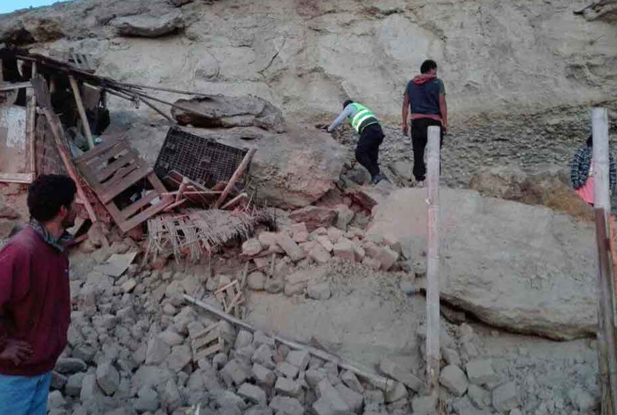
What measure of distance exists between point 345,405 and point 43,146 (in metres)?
4.29

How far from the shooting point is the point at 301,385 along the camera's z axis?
13.2 feet

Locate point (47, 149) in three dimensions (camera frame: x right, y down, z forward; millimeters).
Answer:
(-2836, -631, 5885)

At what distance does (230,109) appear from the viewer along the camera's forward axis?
7.98 metres

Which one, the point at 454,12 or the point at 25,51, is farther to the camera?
the point at 454,12

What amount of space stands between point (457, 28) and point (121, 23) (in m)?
6.65

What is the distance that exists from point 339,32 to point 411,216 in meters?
6.08

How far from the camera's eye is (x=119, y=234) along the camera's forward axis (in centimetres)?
580

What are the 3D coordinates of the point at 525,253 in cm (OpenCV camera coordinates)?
(204, 43, 513)

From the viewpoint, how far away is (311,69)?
10.7m

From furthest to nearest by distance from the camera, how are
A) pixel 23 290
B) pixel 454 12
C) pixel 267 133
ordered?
pixel 454 12 > pixel 267 133 > pixel 23 290

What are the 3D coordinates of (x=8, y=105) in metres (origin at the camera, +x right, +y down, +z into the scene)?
(-3.28, -1.11, 5.93)

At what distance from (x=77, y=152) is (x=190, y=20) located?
5897 millimetres

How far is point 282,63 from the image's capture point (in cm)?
1081

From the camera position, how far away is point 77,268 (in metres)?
5.47

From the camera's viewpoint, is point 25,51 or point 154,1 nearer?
point 25,51

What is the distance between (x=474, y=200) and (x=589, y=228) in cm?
115

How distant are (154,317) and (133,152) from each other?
79.1 inches

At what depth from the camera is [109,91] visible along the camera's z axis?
730cm

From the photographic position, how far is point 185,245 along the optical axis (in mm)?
5301

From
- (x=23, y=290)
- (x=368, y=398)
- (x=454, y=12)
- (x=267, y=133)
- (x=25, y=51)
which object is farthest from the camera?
(x=454, y=12)

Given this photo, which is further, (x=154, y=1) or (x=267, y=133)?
(x=154, y=1)

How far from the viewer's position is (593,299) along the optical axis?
15.0 ft
